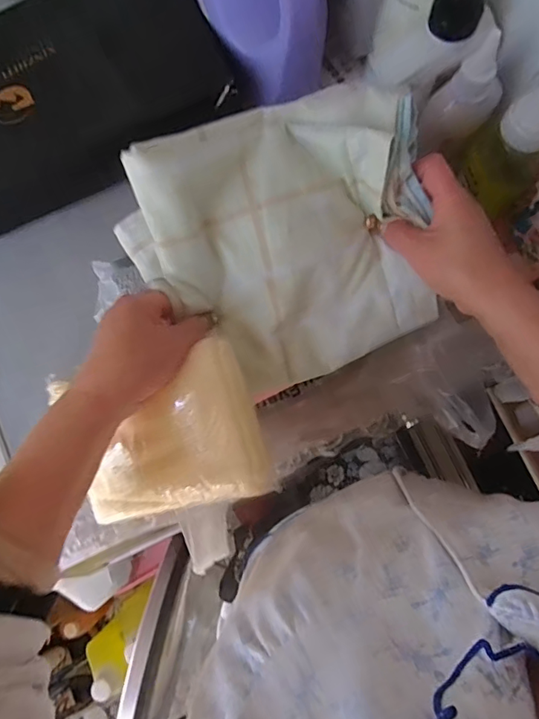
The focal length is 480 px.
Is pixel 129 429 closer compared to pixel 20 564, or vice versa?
pixel 20 564

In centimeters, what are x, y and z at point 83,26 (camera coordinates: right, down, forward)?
(-21.5, -38.5, 55.5)

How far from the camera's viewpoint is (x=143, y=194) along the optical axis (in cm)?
33.1

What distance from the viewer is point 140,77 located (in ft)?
1.944

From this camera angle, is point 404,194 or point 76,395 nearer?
point 76,395

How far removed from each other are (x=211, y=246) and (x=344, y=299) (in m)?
0.115

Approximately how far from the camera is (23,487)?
278 millimetres

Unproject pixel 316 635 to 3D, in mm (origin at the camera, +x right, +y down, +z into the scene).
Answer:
(22, 127, 216)

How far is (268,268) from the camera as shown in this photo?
37.7 centimetres

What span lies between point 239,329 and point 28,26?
0.467 m

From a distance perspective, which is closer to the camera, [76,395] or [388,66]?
[76,395]

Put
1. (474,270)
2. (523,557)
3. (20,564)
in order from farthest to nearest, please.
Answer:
(474,270) > (20,564) > (523,557)

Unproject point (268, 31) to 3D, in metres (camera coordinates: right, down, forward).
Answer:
(-0.001, -0.314, 0.460)

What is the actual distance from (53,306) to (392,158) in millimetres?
381

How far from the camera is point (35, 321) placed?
0.519 meters

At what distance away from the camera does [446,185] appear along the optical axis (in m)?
0.350

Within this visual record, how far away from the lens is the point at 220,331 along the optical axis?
39.4 cm

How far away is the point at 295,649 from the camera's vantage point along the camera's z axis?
0.216m

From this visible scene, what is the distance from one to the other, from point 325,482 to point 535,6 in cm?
111.1

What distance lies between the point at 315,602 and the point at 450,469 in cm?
118.9

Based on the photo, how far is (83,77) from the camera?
23.03 inches

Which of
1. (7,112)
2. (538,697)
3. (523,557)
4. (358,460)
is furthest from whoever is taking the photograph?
(358,460)

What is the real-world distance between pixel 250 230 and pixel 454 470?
114.6 centimetres
